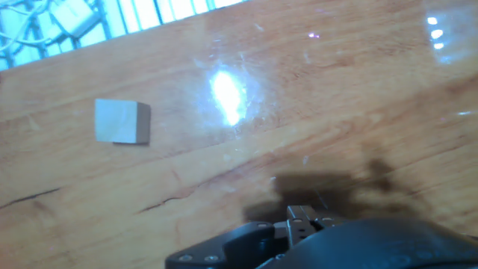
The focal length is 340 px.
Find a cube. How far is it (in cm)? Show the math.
Position in the image: (122, 116)
Endpoints: (95, 120), (149, 123)
Apparent span = √((149 − 95)² + (123 − 120)²) = 54 px
Real span ≈ 6.4 cm
Distance from the camera = focal length × real span / apparent span = 340 × 6.4 / 54 = 40.3 cm
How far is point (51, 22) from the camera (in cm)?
43.9
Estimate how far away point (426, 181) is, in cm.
43.6
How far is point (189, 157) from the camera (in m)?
0.440
